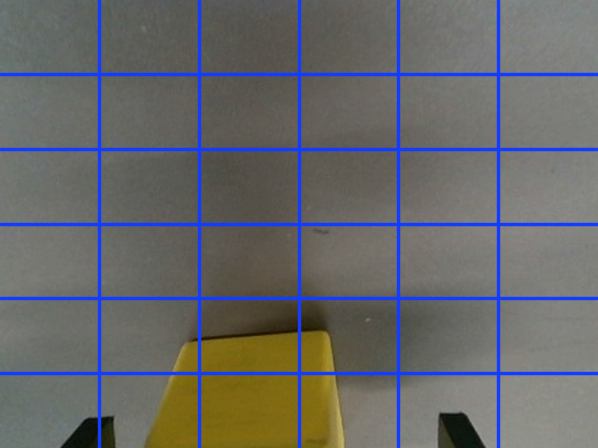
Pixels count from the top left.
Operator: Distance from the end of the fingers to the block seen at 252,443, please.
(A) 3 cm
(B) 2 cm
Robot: B
